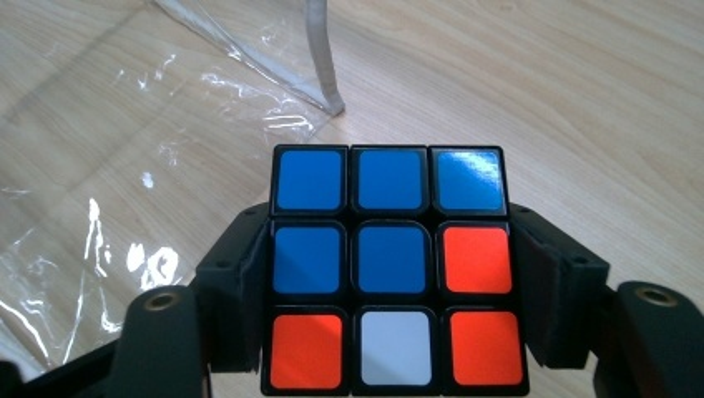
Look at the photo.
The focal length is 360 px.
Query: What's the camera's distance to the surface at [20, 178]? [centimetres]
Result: 25 centimetres.
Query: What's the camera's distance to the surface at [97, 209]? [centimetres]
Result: 24 centimetres.
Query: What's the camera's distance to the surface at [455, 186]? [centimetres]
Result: 9 centimetres.
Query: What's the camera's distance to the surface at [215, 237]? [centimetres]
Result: 23 centimetres.
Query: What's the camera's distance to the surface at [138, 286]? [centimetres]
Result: 22 centimetres.
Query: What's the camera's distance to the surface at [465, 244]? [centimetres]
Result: 8 centimetres.
